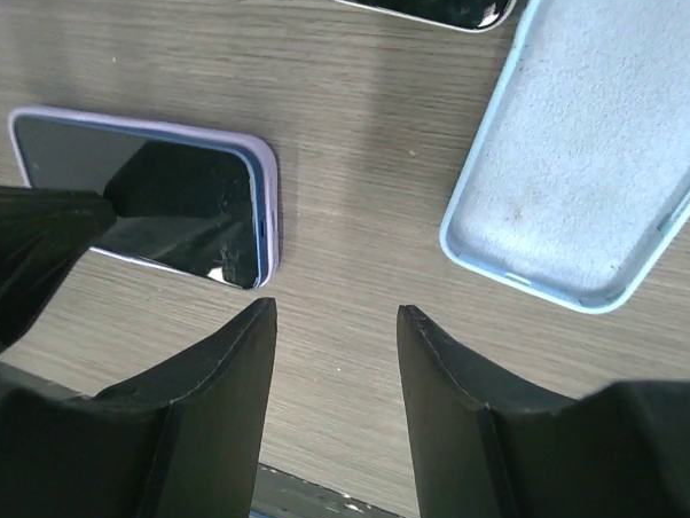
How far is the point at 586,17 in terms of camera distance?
139 millimetres

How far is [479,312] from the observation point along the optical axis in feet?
0.67

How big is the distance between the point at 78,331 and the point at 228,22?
24.2cm

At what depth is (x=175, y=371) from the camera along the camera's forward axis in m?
0.09

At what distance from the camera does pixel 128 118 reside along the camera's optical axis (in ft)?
0.71

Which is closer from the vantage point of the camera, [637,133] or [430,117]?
[637,133]

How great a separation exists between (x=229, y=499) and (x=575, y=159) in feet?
0.50

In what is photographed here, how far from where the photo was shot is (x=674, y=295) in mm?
173

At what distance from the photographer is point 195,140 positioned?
0.639 feet

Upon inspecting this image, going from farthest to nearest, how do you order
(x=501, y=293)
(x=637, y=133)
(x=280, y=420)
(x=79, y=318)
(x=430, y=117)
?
(x=79, y=318)
(x=280, y=420)
(x=501, y=293)
(x=430, y=117)
(x=637, y=133)

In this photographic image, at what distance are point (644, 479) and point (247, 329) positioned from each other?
9.3cm

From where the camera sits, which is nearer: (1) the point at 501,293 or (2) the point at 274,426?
(1) the point at 501,293

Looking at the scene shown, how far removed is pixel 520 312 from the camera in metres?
0.20

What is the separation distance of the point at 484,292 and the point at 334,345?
0.280 ft

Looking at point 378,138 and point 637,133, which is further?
point 378,138

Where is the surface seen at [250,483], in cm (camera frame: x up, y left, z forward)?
(-5.6, 2.4, 11.1)

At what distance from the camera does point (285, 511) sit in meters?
0.33

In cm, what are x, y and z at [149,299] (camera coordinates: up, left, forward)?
(-2.5, 11.9, 27.3)

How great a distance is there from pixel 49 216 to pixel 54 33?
92mm

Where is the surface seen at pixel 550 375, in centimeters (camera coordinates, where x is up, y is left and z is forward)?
(-5.4, -9.5, 20.6)

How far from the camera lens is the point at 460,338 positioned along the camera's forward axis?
21.3 centimetres

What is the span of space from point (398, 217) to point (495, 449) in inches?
5.80

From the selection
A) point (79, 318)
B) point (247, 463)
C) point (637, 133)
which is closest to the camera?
point (247, 463)
